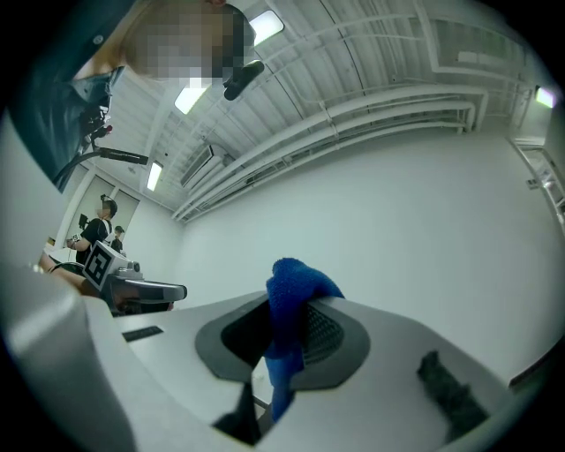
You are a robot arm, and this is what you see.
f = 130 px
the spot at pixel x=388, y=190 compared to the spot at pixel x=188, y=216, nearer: The spot at pixel x=388, y=190.
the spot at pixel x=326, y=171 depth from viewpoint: 1.3 m.
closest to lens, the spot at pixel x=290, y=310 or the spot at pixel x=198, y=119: The spot at pixel x=290, y=310.
